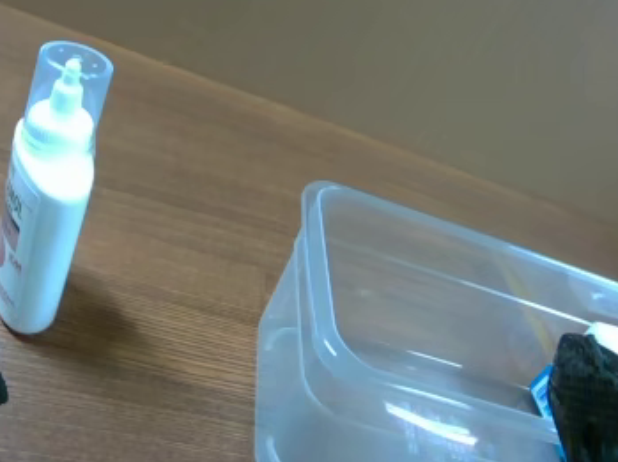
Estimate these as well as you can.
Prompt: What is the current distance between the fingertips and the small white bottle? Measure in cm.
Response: 16.9cm

